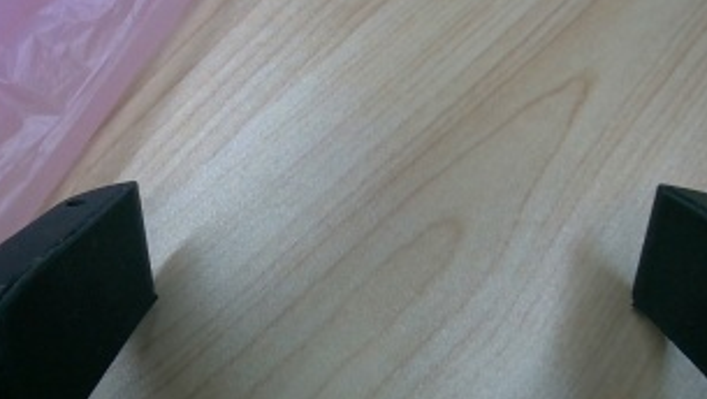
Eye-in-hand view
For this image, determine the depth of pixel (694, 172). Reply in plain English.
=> I'd say 10.9 cm.
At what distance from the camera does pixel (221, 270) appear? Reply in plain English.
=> Roughly 9.9 cm from the viewpoint.
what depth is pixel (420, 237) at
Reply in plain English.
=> It's 10.2 cm away.
